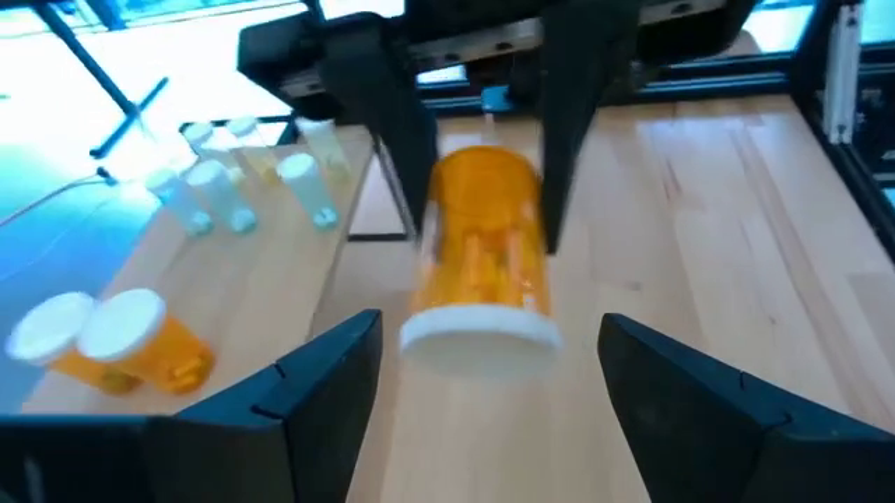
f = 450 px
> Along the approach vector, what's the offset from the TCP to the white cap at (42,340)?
The white cap at (42,340): 13.3 cm.
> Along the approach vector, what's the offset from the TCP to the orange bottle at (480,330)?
The orange bottle at (480,330): 0.7 cm.
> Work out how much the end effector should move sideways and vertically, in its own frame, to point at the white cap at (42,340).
The gripper should go 25.1 cm to the left and 8.1 cm down.
